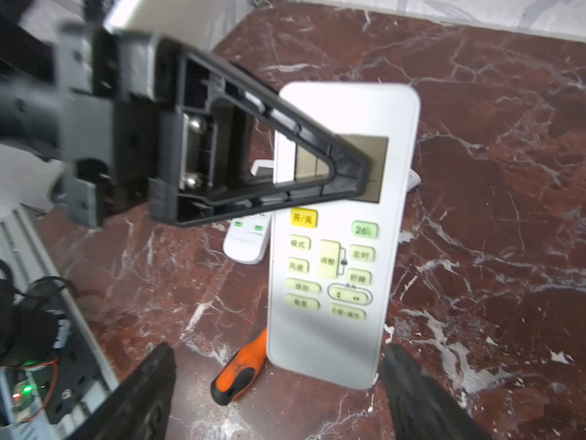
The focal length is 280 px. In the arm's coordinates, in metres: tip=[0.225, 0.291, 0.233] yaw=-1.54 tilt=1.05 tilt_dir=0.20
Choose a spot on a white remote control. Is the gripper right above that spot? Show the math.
White remote control: at (339, 274)
Spot straight below the gripper: (300, 363)
Gap right in the picture ≈ 0.025 m
Gap up in the picture ≈ 0.030 m
Picture right, in the arm's axes = (cos(yaw), sin(yaw)) = (cos(-1.54), sin(-1.54)) = (0.031, -1.000)
Picture up, in the arm's axes = (-sin(yaw), cos(yaw)) = (1.000, 0.031)
Move = gap right * picture right + gap up * picture up = 0.025 * (0.031, -1.000) + 0.030 * (1.000, 0.031) = (0.031, -0.024) m
New position = tip + move = (0.225, 0.291) + (0.031, -0.024) = (0.256, 0.267) m
Distance to move = sqrt(0.031^2 + (-0.024)^2) = 0.039 m
Lined up (within 0.02 m)? 0.039 >= 0.02, so no
